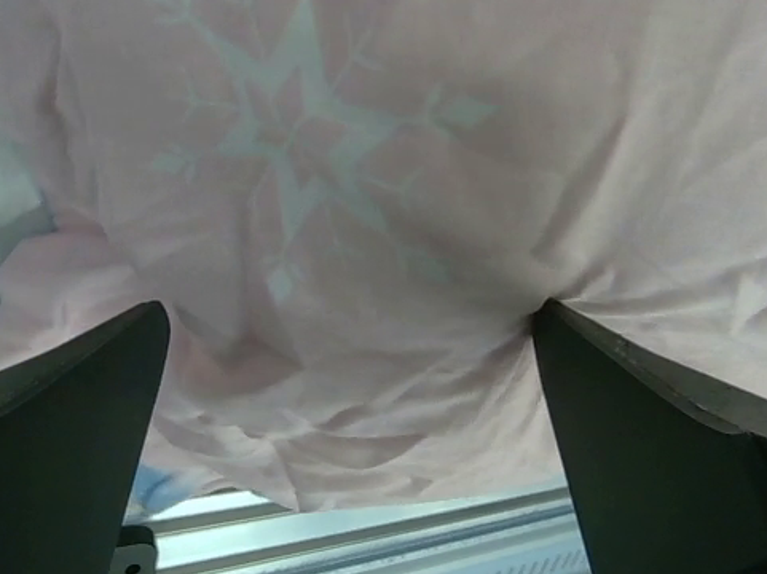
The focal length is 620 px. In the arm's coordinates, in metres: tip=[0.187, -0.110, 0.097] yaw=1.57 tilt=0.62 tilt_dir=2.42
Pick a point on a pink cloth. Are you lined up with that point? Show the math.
Pink cloth: at (353, 106)
Where the gripper would land if lowered straight down: (342, 327)
Gap right in the picture ~ 0.003 m
Gap up in the picture ~ 0.052 m
Picture right, in the arm's axes = (cos(yaw), sin(yaw)) = (cos(1.57), sin(1.57)) = (0.001, 1.000)
Picture up, in the arm's axes = (-sin(yaw), cos(yaw)) = (-1.000, 0.001)
Move = gap right * picture right + gap up * picture up = 0.003 * (0.001, 1.000) + 0.052 * (-1.000, 0.001) = (-0.052, 0.003) m
Goal = tip + move = (0.187, -0.110) + (-0.052, 0.003) = (0.135, -0.107) m
Distance to move = sqrt((-0.052)**2 + 0.003**2) = 0.052 m
Lined up (within 0.02 m)? 0.052 >= 0.02, so no
